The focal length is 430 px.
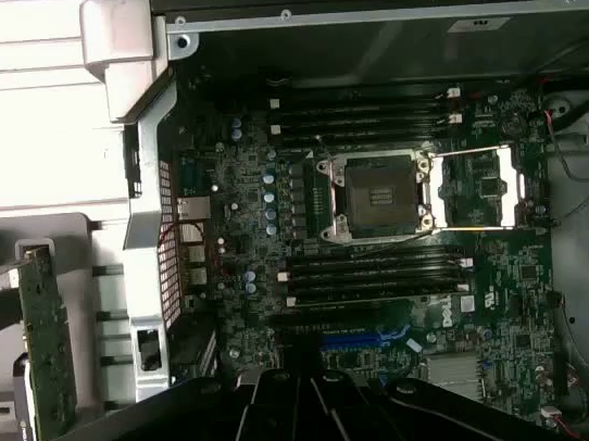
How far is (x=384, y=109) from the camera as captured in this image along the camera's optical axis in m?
0.353

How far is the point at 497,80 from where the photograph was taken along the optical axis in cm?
35.6

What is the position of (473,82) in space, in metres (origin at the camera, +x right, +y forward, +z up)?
(0.145, 0.353, 0.113)

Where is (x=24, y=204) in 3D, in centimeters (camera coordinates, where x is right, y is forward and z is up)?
(-23.4, 35.7, 1.4)

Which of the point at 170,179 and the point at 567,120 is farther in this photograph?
the point at 567,120

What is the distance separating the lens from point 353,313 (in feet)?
1.173

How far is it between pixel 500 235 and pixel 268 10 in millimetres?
271

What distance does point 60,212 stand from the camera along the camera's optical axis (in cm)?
35.8

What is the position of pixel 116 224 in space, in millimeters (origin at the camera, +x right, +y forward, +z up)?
(-154, 362, -3)

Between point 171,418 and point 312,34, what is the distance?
195mm

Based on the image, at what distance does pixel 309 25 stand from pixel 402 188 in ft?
0.603

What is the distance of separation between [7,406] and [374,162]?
35.8cm

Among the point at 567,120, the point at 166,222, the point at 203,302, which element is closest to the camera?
the point at 166,222

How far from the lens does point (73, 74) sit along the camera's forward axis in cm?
35.5

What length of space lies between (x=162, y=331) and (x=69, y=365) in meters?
0.190

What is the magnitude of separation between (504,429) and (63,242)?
336 mm

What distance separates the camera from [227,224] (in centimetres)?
34.9

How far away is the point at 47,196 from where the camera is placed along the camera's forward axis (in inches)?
14.07

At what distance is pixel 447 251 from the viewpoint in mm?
360

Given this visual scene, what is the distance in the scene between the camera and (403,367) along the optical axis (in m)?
0.363

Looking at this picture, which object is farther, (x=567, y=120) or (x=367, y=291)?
(x=567, y=120)

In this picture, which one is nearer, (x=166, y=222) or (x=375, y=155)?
(x=166, y=222)

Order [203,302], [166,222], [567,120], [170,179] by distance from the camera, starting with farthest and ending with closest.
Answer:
[567,120]
[203,302]
[170,179]
[166,222]
